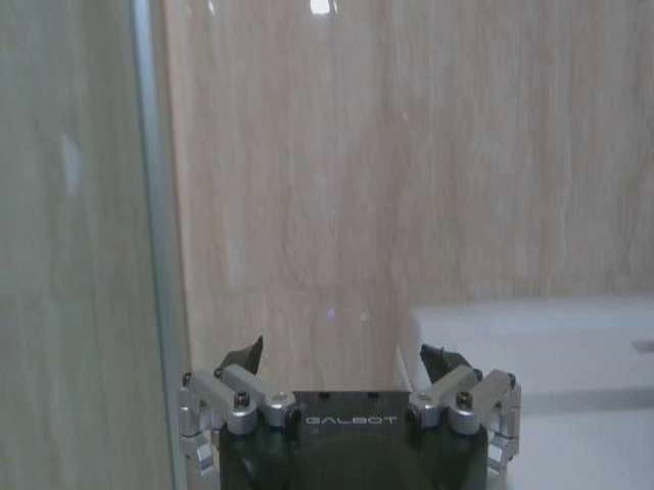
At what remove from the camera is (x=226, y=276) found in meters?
0.54

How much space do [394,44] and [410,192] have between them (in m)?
0.18

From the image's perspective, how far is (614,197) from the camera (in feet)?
1.65

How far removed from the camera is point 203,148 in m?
0.53

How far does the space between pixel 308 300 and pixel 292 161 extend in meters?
0.17

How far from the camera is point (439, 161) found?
532 mm

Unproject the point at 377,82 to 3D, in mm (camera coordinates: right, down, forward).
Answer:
(78, -205, 532)

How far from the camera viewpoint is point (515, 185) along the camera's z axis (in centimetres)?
51.8

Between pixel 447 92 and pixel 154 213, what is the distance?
0.48 meters

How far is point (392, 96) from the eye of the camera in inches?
20.96

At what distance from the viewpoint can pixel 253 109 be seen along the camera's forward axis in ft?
1.75

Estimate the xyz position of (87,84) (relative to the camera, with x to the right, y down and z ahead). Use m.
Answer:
(-0.372, -0.193, 0.504)

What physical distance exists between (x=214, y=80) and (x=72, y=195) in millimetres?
265

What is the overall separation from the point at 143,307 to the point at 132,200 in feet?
0.41

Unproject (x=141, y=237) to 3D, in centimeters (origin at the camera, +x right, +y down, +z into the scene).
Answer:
(-28.8, -1.6, 50.6)

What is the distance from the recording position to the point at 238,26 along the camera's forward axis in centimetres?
52.7

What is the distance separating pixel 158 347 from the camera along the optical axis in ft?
1.65

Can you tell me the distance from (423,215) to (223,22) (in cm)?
39.8
